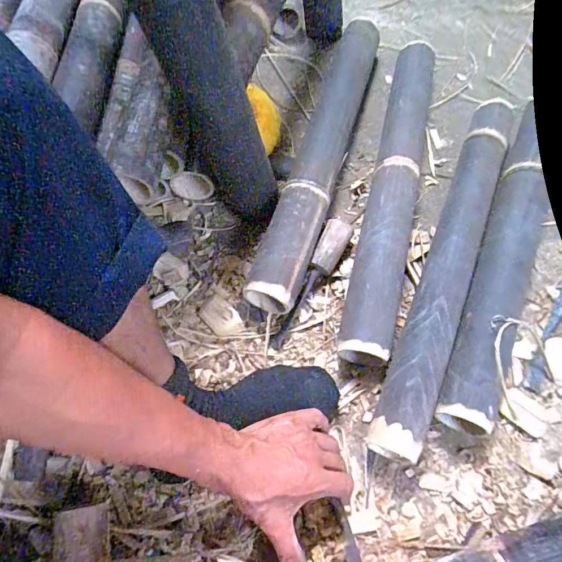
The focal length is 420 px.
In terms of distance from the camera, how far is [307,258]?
57.8 cm

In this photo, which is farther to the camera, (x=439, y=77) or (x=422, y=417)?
(x=439, y=77)

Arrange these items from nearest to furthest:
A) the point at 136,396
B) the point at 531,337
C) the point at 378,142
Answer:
the point at 136,396, the point at 531,337, the point at 378,142

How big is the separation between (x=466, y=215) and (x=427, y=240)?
6.4cm

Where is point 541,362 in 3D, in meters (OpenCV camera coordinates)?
(0.350, 0.110, 0.562)

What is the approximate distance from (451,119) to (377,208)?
27.4cm

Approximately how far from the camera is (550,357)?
566 millimetres

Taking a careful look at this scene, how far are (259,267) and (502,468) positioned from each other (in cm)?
38.9

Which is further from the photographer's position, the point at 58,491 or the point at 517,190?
the point at 517,190

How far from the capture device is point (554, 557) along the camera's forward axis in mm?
422

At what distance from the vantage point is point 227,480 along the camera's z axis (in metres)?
0.39

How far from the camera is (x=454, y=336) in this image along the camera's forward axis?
52.2 centimetres

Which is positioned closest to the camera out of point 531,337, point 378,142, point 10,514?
point 10,514

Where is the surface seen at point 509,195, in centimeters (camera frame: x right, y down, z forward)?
(33.4, -12.4, 61.2)

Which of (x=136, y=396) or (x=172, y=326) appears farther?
(x=172, y=326)

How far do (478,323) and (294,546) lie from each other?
0.34 meters

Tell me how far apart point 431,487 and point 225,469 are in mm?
272

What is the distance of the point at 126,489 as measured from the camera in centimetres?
50.2

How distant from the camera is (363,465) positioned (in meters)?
0.51

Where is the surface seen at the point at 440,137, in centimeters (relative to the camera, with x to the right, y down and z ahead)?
(27.4, -24.6, 72.0)

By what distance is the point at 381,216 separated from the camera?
584 millimetres

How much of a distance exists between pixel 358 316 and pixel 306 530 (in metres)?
0.26

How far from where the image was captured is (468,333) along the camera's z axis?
524mm
